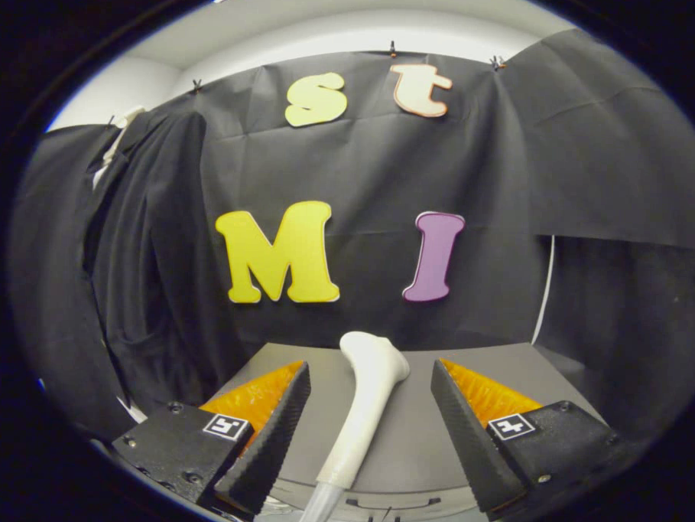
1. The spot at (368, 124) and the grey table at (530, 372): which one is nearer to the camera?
It's the grey table at (530, 372).
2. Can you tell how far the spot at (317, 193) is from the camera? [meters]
I'd say 0.646 meters.
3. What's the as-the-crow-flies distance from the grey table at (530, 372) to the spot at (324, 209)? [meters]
It comes to 0.609 meters.
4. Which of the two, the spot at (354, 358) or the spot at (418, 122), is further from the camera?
It's the spot at (418, 122).
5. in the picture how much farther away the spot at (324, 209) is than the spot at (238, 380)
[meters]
0.307 meters behind.
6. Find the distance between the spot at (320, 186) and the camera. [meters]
The spot at (320, 186) sits about 0.645 meters away.
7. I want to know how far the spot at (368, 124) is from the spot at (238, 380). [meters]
That's roughly 0.758 meters.
